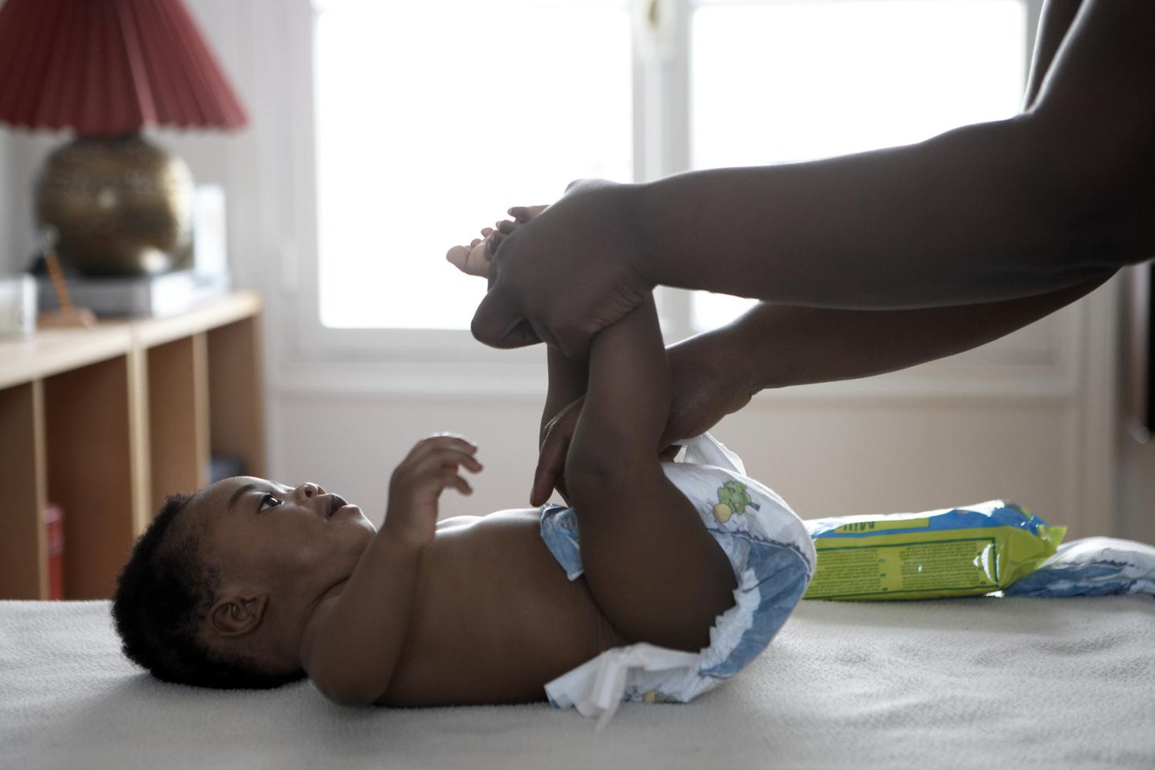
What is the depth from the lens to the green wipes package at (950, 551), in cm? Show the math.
Edges: (815, 564), (1063, 539)
Physical span across the line of sight ≈ 27.0 cm
Span in pixels = √((1063 − 815)² + (564 − 539)²) = 249 px
Focal length ≈ 1190 px
Depth = focal length × physical span ÷ span in pixels = 1190 × 27.0 ÷ 249 = 129.0 cm
